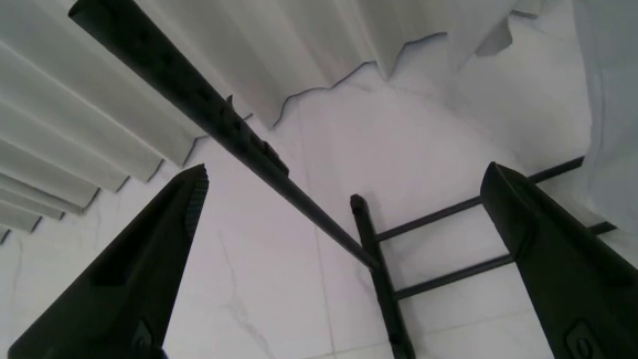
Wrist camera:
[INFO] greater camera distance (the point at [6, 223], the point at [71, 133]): the point at [6, 223]
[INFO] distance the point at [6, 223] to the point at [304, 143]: 135 centimeters
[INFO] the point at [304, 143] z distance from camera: 114 centimeters
